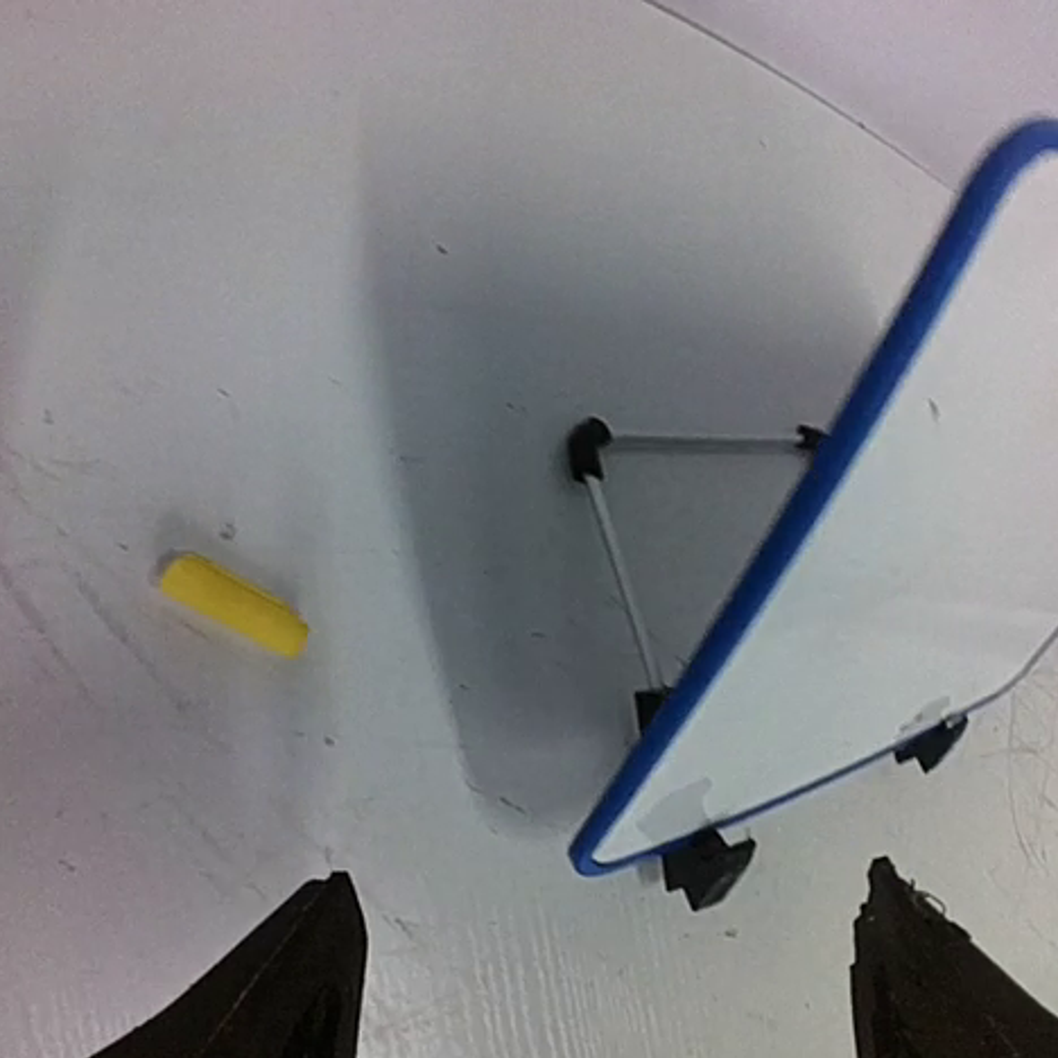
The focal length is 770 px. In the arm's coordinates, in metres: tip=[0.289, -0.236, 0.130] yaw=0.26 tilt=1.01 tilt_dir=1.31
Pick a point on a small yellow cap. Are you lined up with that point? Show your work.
Small yellow cap: pixel (193, 577)
Spot straight below the gripper: (327, 857)
Error right in the image: about -0.046 m
Error up in the image: about 0.068 m
Image right, in the arm's axes = (cos(yaw), sin(yaw)) = (cos(0.26), sin(0.26)) = (0.966, 0.257)
Image up, in the arm's axes = (-sin(yaw), cos(yaw)) = (-0.257, 0.966)
Move = error right * image right + error up * image up = -0.046 * (0.966, 0.257) + 0.068 * (-0.257, 0.966) = (-0.062, 0.054) m
Goal = tip + move = (0.289, -0.236) + (-0.062, 0.054) = (0.227, -0.182) m
Distance to move = sqrt((-0.062)^2 + 0.054^2) = 0.082 m
Lined up (within 0.02 m)? 0.082 >= 0.02, so no
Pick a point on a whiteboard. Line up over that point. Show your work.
Whiteboard: pixel (1047, 374)
Spot straight below the gripper: (327, 857)
Error right in the image: about 0.085 m
Error up in the image: about 0.099 m
Image right, in the arm's axes = (cos(yaw), sin(yaw)) = (cos(0.26), sin(0.26)) = (0.966, 0.257)
Image up, in the arm's axes = (-sin(yaw), cos(yaw)) = (-0.257, 0.966)
Move = error right * image right + error up * image up = 0.085 * (0.966, 0.257) + 0.099 * (-0.257, 0.966) = (0.057, 0.117) m
Goal = tip + move = (0.289, -0.236) + (0.057, 0.117) = (0.346, -0.119) m
Distance to move = sqrt(0.057^2 + 0.117^2) = 0.130 m
Lined up before moving (within 0.02 m)? 0.130 >= 0.02, so no
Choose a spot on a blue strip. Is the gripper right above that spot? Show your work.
Blue strip: pixel (1036, 136)
Spot straight below the gripper: (327, 857)
Error right in the image: about 0.028 m
Error up in the image: about 0.106 m
Image right, in the arm's axes = (cos(yaw), sin(yaw)) = (cos(0.26), sin(0.26)) = (0.966, 0.257)
Image up, in the arm's axes = (-sin(yaw), cos(yaw)) = (-0.257, 0.966)
Move = error right * image right + error up * image up = 0.028 * (0.966, 0.257) + 0.106 * (-0.257, 0.966) = (0.000, 0.110) m
Goal = tip + move = (0.289, -0.236) + (0.000, 0.110) = (0.289, -0.126) m
Distance to move = sqrt(0.000^2 + 0.110^2) = 0.110 m
Lined up (within 0.02 m)? 0.110 >= 0.02, so no
